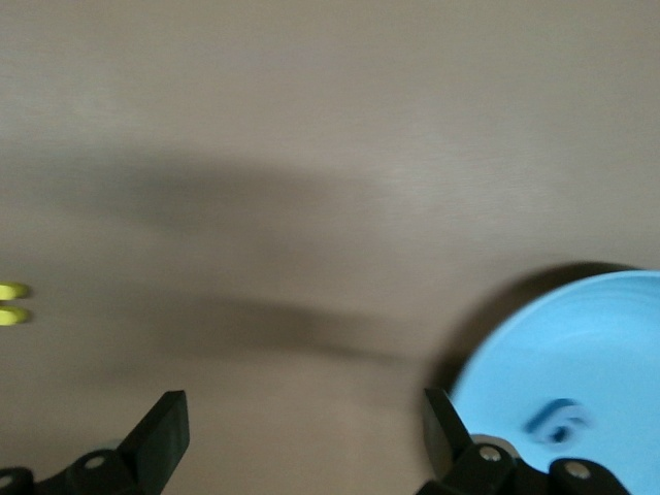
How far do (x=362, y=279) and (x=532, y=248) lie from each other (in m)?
0.098

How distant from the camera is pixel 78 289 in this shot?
0.731 ft

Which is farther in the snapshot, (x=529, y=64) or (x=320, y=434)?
(x=320, y=434)

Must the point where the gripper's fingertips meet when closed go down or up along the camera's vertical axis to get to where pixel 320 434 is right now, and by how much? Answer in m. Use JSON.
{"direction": "down", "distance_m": 0.052}

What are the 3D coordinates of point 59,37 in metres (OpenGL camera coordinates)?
(-0.140, 0.108, -0.202)

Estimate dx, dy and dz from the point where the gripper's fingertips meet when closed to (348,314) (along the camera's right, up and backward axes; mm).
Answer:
(20, 23, -65)

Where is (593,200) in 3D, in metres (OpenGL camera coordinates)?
(0.146, 0.027, -0.221)

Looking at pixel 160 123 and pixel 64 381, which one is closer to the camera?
pixel 160 123

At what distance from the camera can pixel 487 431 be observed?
234 millimetres

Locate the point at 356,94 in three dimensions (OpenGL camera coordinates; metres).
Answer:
(0.013, 0.082, -0.210)

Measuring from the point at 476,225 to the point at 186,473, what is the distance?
22.8cm

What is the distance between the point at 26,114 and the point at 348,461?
26.6cm

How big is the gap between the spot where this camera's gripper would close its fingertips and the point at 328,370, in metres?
0.071

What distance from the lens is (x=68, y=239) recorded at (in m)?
0.218

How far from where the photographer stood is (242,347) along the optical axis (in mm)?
230

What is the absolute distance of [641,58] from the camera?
21.0cm

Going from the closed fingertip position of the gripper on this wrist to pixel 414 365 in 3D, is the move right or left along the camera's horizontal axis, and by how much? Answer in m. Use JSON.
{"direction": "right", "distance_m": 0.059}

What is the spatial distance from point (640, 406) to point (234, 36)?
311mm

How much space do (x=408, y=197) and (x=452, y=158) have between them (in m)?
0.031

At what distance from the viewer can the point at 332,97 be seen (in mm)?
210

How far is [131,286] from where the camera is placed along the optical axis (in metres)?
0.223

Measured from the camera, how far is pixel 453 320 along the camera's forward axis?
0.753 ft

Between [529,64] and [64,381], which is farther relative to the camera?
[64,381]

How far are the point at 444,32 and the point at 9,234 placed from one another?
0.258 metres

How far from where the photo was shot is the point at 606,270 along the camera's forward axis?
0.745ft
